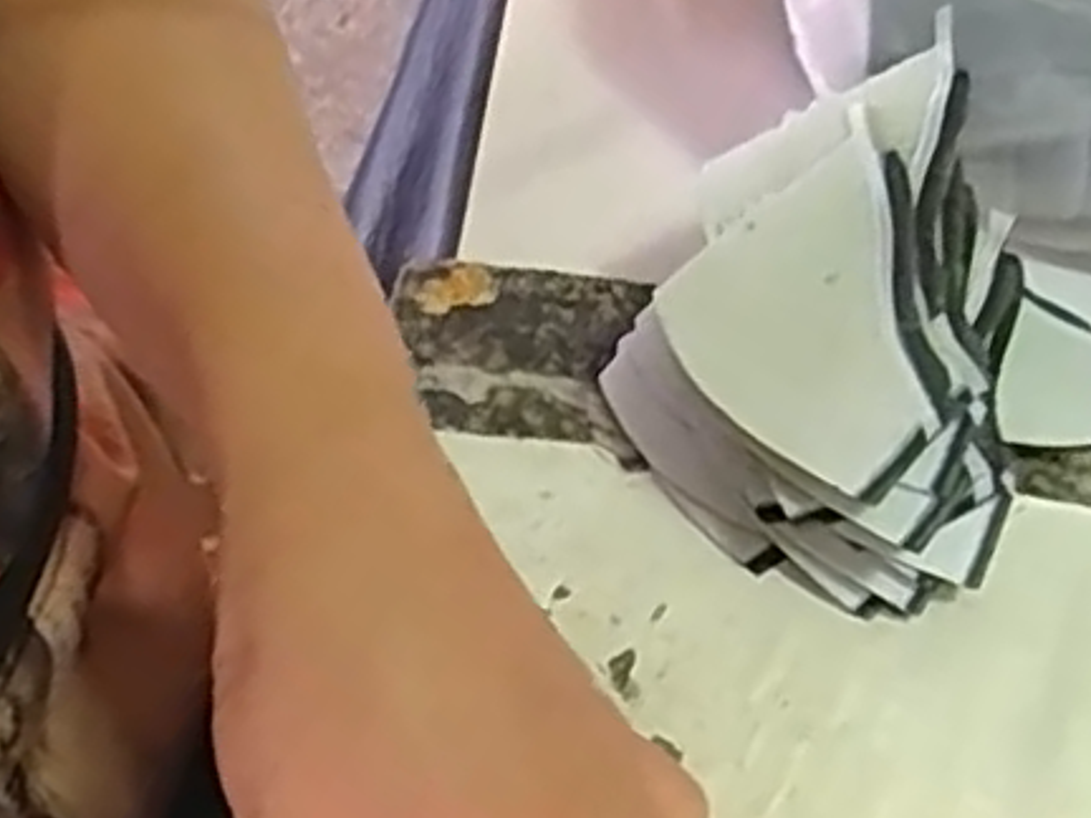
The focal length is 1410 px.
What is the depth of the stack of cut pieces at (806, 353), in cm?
35.4
